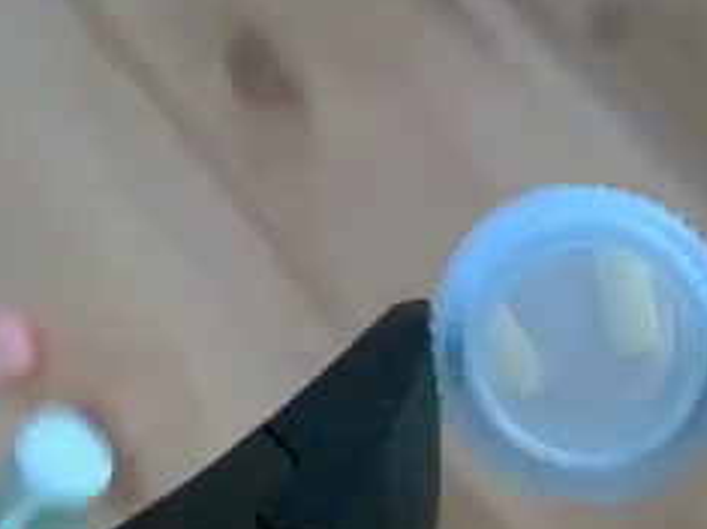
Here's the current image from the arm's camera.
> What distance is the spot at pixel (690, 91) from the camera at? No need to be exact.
Somewhere near 0.24 m.
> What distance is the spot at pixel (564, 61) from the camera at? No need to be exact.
Somewhere near 0.25 m.
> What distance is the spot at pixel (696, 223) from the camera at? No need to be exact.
Somewhere near 0.24 m.
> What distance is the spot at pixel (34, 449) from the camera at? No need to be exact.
Somewhere near 0.28 m.
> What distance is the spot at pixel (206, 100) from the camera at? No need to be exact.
Somewhere near 0.29 m.
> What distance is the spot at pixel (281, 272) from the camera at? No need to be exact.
Somewhere near 0.28 m.
